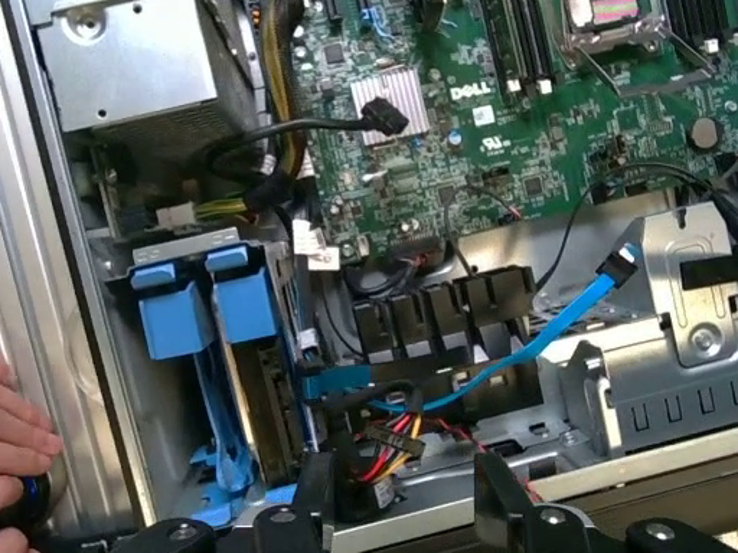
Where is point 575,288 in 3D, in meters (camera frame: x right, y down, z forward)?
(0.147, 0.009, 0.404)

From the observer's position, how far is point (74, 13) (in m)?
0.216

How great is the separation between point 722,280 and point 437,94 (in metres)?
0.201

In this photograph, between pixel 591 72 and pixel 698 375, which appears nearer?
pixel 698 375

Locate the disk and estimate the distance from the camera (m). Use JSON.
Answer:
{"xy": [244, 306], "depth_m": 0.239}

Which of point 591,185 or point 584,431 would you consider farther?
point 591,185

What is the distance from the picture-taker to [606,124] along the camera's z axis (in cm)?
38.3

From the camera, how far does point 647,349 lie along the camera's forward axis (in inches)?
12.22

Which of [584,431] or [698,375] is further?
[698,375]

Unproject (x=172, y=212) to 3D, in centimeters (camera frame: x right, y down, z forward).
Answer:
(-10.0, -3.3, 28.7)

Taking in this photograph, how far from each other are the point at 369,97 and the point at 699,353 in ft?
0.805

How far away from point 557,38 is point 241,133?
226mm

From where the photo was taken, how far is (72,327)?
39.5cm

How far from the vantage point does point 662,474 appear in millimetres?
243

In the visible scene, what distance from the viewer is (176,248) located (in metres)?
0.234

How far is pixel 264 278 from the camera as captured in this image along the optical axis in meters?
0.240

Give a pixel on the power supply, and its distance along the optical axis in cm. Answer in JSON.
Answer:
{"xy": [131, 32], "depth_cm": 21.8}

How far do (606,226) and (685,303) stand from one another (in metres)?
0.107

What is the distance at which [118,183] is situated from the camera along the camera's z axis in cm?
25.3
